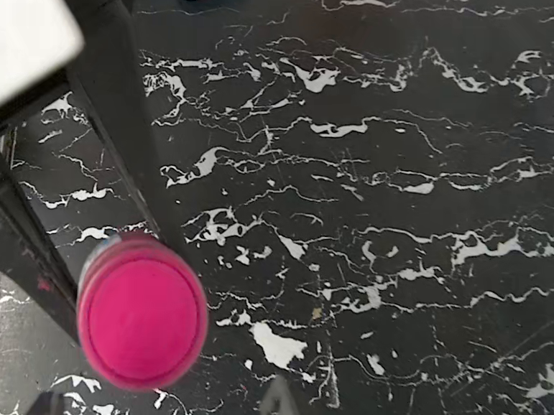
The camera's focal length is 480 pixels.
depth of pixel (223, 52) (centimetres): 47
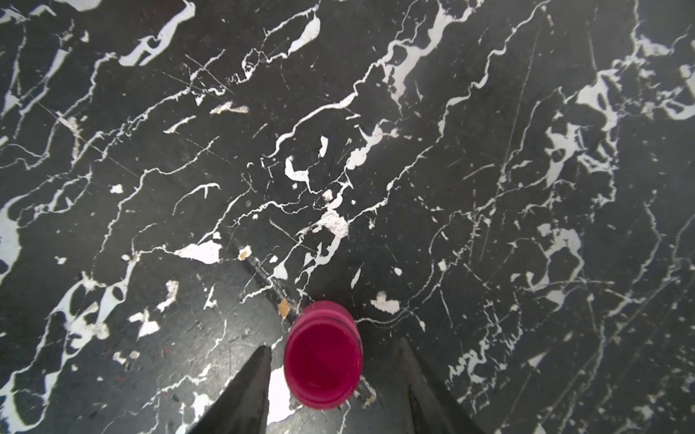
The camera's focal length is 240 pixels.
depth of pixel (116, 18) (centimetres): 14
